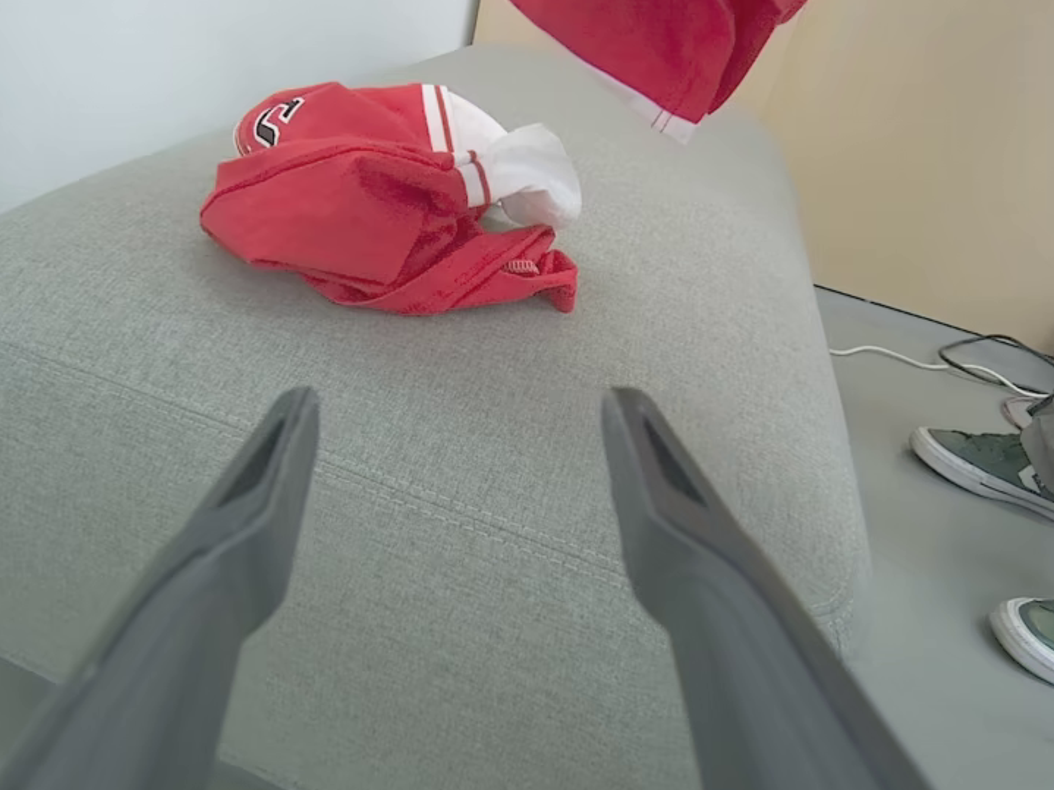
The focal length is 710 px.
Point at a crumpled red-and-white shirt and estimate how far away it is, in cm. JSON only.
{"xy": [376, 208], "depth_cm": 33.9}
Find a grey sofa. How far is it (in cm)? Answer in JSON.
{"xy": [396, 532], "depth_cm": 30.7}
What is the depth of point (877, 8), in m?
1.128
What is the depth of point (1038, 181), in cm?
119.6
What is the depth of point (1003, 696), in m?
0.667
